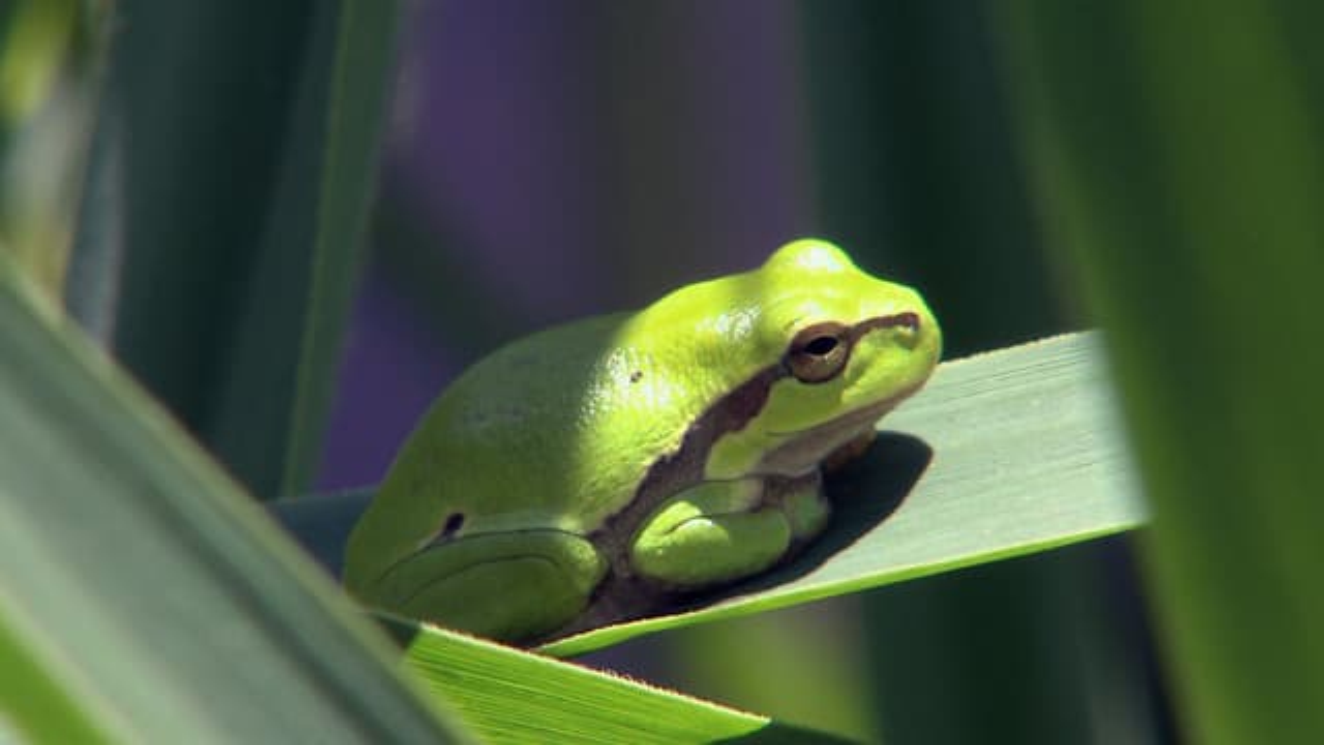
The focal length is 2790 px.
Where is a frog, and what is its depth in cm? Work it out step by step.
Pixel: (640, 450)
Edge pixels: (350, 590), (929, 313)
Size in the image = sqrt((929 - 350)**2 + (590 - 313)**2) = 642 px
Real size ~ 4.0 cm
Depth = focal length * real size / size in the image = 2790 * 4.0 / 642 = 17.4 cm
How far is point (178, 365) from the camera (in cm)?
18.3
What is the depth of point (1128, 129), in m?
0.094
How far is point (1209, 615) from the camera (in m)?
0.096
